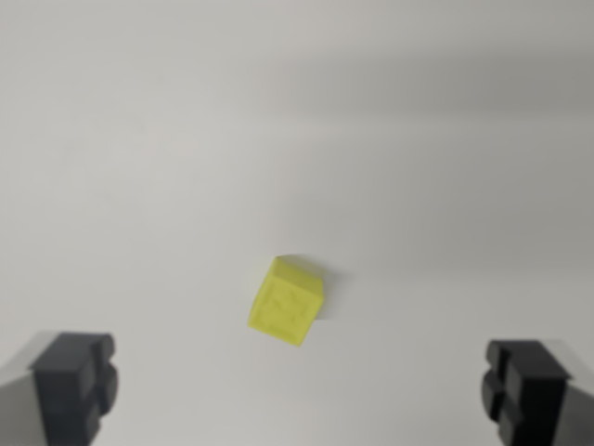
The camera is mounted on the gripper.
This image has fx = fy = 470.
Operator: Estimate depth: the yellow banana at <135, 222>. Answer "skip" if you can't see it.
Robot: skip
